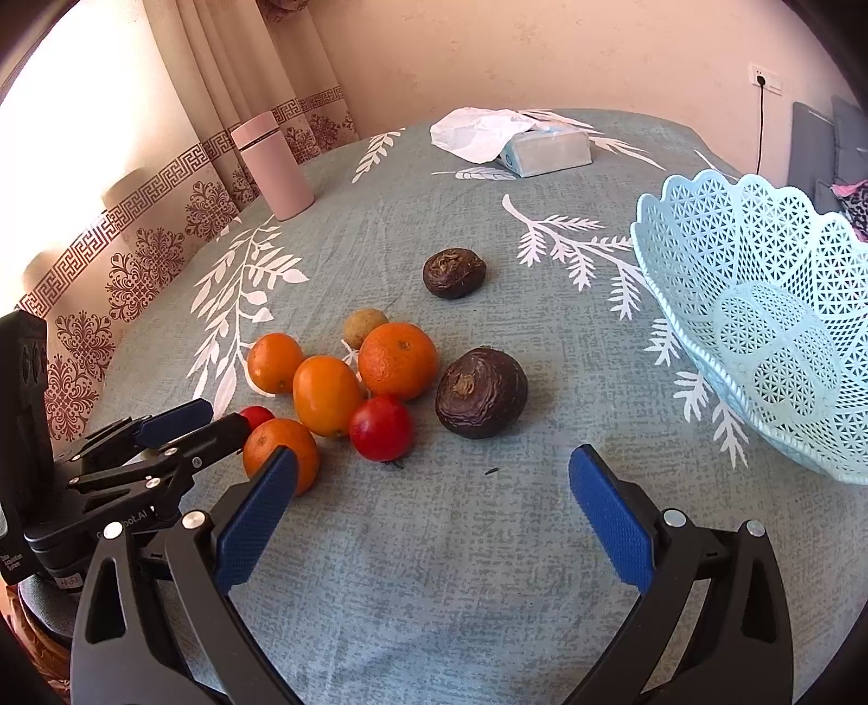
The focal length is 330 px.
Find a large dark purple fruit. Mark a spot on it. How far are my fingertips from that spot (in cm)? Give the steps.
Where the fingertips would meet: at (432, 447), depth ≈ 12.9 cm
Large dark purple fruit: at (483, 388), depth ≈ 13.1 cm
Ahead = object depth - fingertip depth = 13.1 - 12.9 = 0.2 cm
Right of the fingertips ≈ 2.0 cm
Down from the fingertips ≈ -2.4 cm
Distance = √(ahead² + right² + down²) = √(0.2² + 2.0² + (-2.4)²) = 3.1 cm
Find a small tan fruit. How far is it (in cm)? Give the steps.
Pixel: (363, 321)
Edge pixels: (345, 340), (378, 310)
Apparent size = √((378 - 345)² + (340 - 310)²) = 45 px
Physical size ≈ 2.6 cm
Depth = focal length · physical size / apparent size = 330 · 2.6 / 45 = 19.1 cm
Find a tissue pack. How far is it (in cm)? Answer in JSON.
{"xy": [553, 148], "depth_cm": 27.4}
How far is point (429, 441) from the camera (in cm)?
15.0
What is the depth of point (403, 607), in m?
0.100
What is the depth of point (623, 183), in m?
0.251
